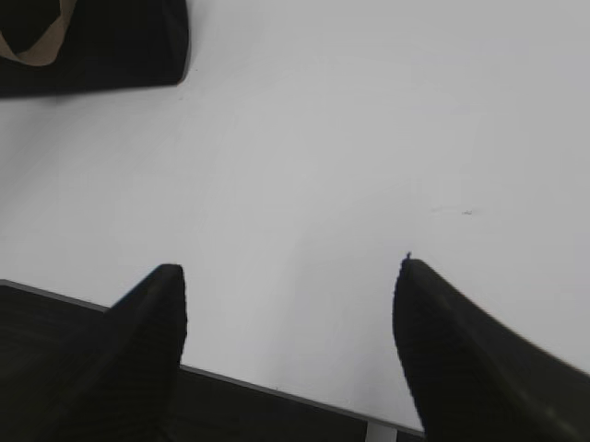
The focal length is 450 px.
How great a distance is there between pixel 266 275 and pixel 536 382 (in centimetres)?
28.5

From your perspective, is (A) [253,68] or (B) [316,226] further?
(A) [253,68]

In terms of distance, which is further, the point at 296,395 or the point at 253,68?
the point at 253,68

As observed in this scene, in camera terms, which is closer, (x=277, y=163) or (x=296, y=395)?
(x=296, y=395)

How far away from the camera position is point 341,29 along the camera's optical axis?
0.509 m

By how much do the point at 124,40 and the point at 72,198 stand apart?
149 millimetres

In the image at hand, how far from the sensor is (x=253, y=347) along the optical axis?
31.6 centimetres

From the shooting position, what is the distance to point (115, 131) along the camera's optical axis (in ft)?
1.391

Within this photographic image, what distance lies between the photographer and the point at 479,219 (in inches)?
14.71

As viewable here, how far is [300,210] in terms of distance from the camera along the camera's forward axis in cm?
37.8

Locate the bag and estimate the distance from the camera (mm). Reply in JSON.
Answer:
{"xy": [100, 42], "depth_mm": 410}

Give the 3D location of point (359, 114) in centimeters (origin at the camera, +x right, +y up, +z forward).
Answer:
(6.0, 8.7, 43.8)

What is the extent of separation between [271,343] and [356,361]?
2.35 inches

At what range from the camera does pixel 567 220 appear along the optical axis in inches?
14.72

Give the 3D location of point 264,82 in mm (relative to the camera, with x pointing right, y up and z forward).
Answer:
(-34, 124, 461)

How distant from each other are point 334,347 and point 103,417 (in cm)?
26.0

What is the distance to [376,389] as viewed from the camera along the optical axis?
301mm

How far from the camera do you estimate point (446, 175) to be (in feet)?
1.307
